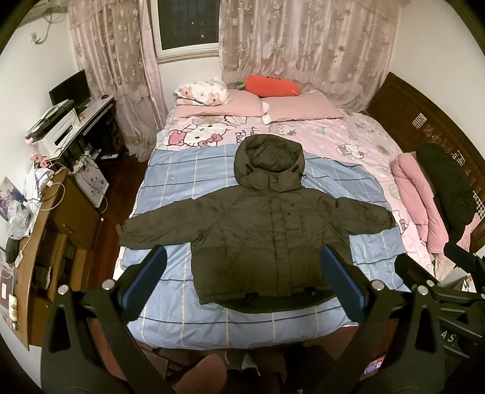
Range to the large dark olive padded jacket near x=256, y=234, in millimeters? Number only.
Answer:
694
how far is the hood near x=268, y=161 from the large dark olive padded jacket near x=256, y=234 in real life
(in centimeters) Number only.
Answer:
35.1
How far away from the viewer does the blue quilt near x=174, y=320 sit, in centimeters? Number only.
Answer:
48.8
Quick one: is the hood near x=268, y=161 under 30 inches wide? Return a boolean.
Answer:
True
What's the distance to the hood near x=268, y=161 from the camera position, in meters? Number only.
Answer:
0.859
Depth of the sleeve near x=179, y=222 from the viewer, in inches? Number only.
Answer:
27.5
